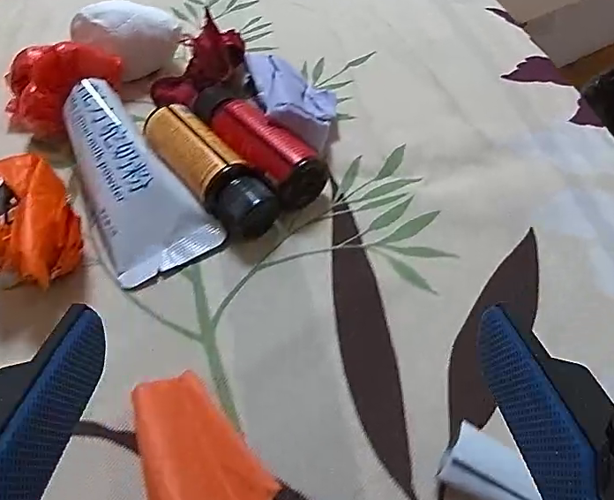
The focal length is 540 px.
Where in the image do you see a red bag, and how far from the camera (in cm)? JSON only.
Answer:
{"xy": [54, 75], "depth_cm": 21.8}

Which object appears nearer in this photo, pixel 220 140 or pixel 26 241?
pixel 26 241

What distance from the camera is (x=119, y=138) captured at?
20.6 cm

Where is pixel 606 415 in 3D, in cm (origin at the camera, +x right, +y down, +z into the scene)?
(5.0, 3.0, 7.9)

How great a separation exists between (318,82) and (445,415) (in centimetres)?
17.4

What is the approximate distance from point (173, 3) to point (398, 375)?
0.277m

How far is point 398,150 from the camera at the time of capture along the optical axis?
0.232 m

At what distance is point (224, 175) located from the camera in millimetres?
199

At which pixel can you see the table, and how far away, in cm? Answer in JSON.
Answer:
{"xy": [467, 147], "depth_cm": 23.4}

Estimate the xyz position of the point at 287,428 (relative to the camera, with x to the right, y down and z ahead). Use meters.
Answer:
(-0.006, 0.055, 0.163)

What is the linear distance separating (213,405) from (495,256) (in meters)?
0.115

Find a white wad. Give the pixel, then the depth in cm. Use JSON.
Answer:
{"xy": [123, 35], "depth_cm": 24.6}

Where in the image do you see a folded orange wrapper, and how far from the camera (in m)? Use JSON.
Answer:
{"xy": [198, 463], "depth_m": 0.139}

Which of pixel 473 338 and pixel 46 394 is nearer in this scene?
pixel 46 394

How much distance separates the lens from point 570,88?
26.5 cm

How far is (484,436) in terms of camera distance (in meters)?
0.149

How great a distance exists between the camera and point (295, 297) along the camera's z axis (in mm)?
191

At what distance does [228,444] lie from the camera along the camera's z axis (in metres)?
0.148

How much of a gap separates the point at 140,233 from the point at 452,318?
11.8cm

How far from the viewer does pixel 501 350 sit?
4.18 inches

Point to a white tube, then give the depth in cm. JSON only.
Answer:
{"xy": [131, 181], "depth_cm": 20.3}
